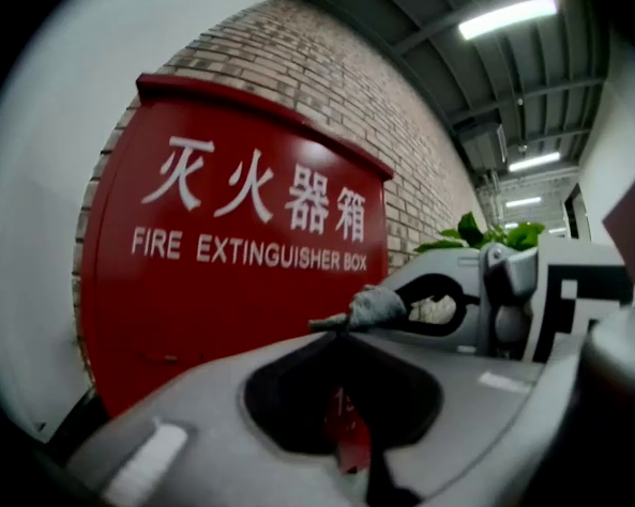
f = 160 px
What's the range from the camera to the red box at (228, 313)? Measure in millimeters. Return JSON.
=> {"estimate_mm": 117}
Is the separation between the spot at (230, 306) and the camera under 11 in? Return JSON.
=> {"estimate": true}
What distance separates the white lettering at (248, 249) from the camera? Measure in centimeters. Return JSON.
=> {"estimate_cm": 12.9}
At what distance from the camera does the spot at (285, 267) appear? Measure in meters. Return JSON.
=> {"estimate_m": 0.145}
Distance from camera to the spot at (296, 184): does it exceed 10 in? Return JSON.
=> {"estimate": false}
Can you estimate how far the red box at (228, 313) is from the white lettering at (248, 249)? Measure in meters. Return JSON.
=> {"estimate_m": 0.054}
